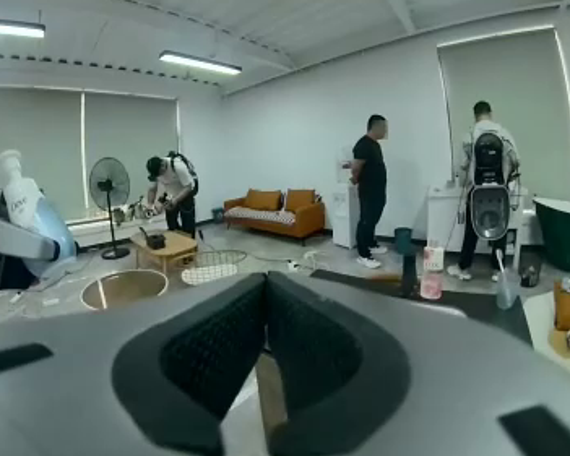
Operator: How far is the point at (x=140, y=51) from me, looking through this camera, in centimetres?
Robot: Roughly 227.0 centimetres.
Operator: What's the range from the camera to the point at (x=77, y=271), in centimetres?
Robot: Roughly 243.6 centimetres.
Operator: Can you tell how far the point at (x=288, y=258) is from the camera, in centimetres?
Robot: Roughly 299.9 centimetres.
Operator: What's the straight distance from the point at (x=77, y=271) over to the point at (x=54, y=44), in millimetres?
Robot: Roughly 2724 millimetres.
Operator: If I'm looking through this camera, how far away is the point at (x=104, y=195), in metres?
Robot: Roughly 2.837 metres.
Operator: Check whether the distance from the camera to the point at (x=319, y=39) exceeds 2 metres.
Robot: Yes.
